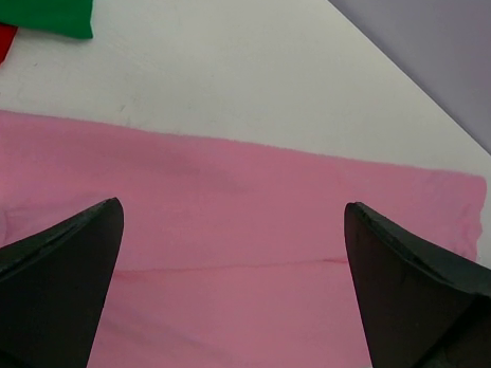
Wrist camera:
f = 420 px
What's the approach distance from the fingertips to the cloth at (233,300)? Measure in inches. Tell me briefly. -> Around 2.2 inches forward.
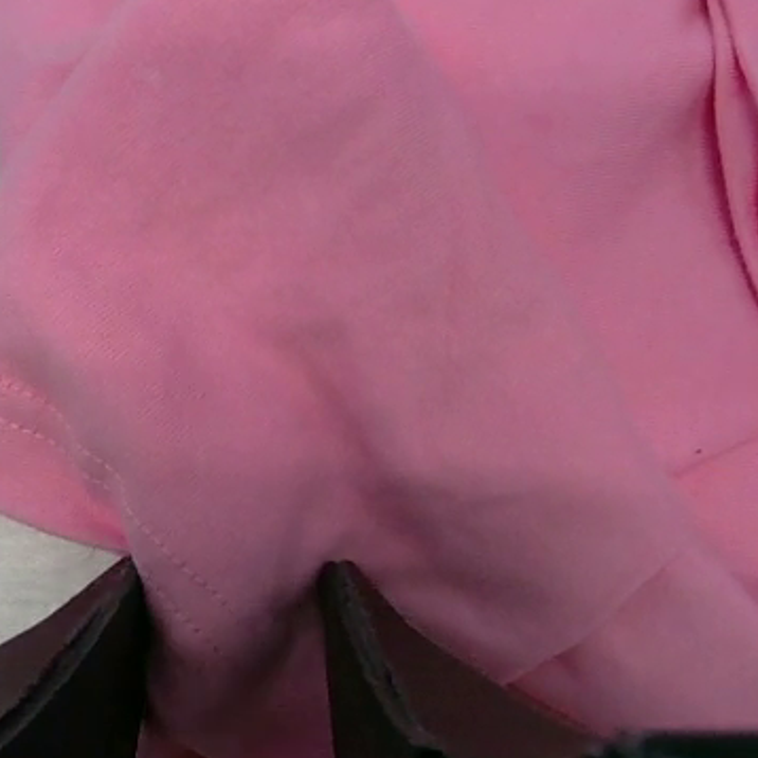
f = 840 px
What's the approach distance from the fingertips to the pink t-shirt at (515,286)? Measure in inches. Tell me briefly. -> Around 1.4 inches forward.
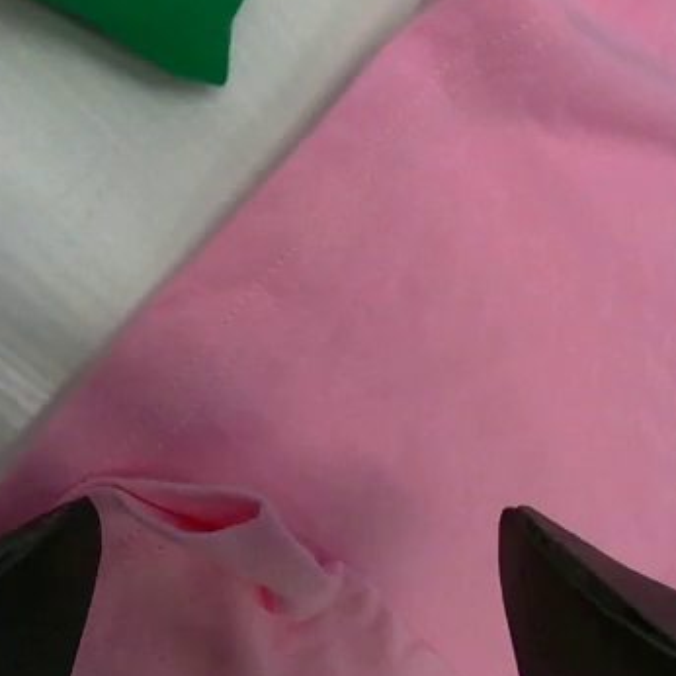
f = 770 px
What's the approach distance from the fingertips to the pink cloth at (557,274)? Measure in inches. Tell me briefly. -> Around 3.4 inches forward.
